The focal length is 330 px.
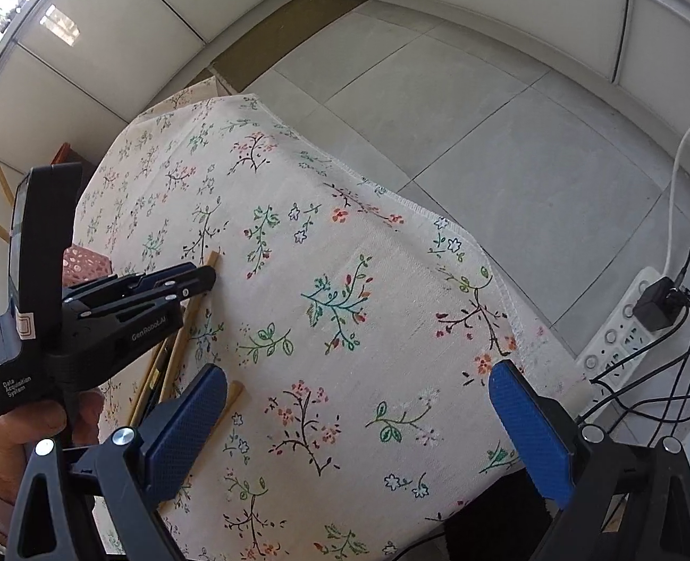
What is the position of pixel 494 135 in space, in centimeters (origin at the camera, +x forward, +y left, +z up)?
(45.1, -23.9, 23.4)

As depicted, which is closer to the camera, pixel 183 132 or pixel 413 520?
pixel 413 520

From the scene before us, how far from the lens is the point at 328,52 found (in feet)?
2.24

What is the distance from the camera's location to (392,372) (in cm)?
16.4

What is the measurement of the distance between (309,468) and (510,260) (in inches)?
14.25

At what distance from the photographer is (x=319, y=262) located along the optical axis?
0.654 feet

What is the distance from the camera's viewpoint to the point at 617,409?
0.28 metres

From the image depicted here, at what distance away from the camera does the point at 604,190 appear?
1.170ft

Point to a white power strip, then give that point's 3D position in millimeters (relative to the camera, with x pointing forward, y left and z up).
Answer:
[624,324], at (287, -338, -55)

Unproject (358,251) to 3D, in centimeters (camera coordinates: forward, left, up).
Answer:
(19.0, -0.8, 1.7)

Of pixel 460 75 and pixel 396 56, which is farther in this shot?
pixel 396 56

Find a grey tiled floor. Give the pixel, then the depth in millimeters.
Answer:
[444,100], 506 millimeters

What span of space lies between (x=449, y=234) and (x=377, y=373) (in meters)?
0.10

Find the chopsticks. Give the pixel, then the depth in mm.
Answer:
[172, 366], 227 mm

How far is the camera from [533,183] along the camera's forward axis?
408mm

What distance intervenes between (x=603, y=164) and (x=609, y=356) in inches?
11.48

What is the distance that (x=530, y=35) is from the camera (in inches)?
14.70

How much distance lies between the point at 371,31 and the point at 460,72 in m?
0.31

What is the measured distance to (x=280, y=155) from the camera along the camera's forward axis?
0.805 ft
